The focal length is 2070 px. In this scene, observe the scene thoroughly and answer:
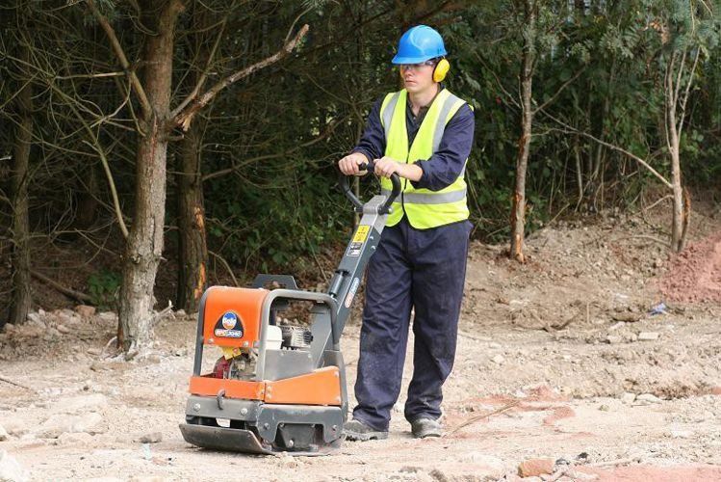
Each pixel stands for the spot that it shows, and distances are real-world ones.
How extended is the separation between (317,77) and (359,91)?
47 centimetres

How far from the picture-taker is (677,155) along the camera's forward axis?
22.2 metres

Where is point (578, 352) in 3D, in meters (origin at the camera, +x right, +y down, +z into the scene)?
(1.60, 0.82, 15.26)

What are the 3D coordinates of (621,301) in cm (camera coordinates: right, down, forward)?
(270, 62, 2146)

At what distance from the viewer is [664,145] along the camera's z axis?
25044mm

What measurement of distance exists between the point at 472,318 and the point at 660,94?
5511 mm

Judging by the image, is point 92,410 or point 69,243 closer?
point 92,410

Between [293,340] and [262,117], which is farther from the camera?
[262,117]

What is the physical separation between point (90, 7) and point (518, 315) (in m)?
7.94

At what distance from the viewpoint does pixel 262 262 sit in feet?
75.1

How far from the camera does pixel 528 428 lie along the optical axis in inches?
436

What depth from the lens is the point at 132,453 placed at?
8.81m

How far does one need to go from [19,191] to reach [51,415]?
760 centimetres

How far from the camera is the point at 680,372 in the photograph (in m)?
13.5

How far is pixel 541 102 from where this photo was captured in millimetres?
25179

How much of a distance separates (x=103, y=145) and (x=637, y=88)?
25.1 feet

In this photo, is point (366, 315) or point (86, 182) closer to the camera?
point (366, 315)

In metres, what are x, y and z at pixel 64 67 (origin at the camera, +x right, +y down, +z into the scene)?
(-2.27, -1.32, 15.88)

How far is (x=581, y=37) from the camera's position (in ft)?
77.0

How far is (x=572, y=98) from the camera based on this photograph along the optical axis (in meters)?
25.2

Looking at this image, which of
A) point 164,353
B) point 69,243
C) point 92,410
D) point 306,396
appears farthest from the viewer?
point 69,243

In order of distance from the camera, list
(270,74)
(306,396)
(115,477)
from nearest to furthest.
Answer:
(115,477) < (306,396) < (270,74)

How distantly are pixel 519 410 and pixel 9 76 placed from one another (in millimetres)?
7372
